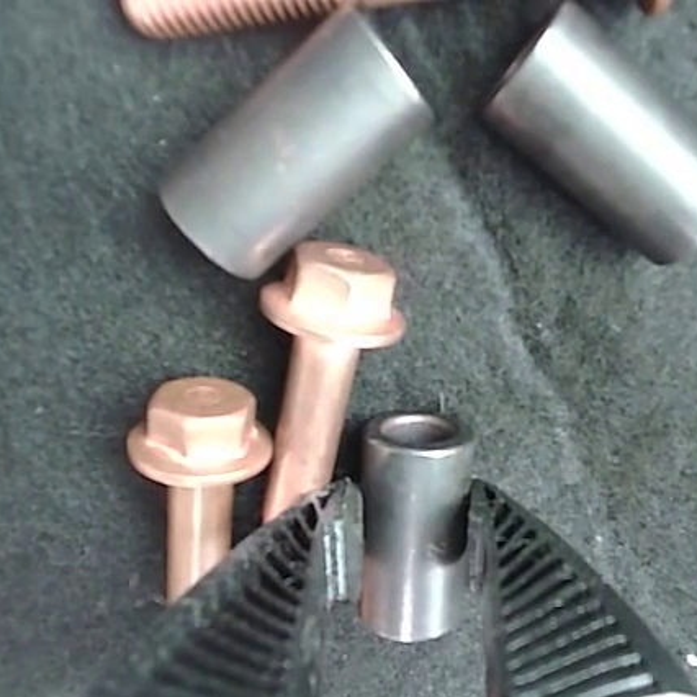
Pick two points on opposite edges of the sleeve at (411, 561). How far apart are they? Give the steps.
True size ≈ 3.9 cm
Edge pixels: (407, 642), (420, 413)
Size in pixels = sqrt((420 - 407)^2 + (642 - 413)^2) = 229 px
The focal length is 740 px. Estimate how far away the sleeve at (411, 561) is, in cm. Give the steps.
Distance = focal length * true size / size in pixels = 740 * 3.9 / 229 = 12.6 cm
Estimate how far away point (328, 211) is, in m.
0.113
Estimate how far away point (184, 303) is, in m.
0.123
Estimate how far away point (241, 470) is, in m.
0.127
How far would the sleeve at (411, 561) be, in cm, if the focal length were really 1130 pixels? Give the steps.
Distance = focal length * true size / size in pixels = 1130 * 3.9 / 229 = 19.2 cm
